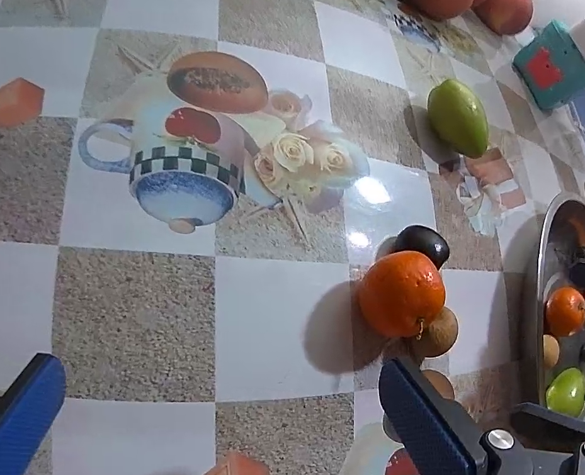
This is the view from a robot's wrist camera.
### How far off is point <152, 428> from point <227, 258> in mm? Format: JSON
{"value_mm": 79}

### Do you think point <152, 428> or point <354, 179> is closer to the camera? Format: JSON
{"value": "point <152, 428>"}

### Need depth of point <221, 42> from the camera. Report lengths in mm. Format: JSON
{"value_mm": 197}

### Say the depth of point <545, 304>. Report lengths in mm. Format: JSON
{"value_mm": 261}

